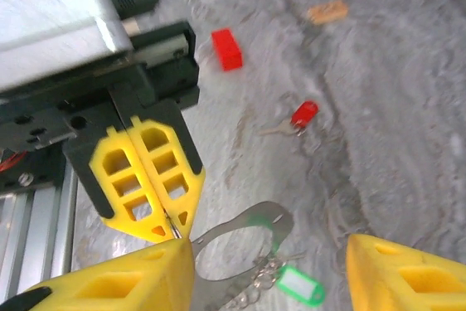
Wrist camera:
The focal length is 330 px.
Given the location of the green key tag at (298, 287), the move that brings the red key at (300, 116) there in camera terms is 1.3 cm to the left, 16.6 cm down and 11.1 cm back.
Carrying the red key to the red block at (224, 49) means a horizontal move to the left in the frame.
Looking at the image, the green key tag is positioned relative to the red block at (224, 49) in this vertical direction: down.
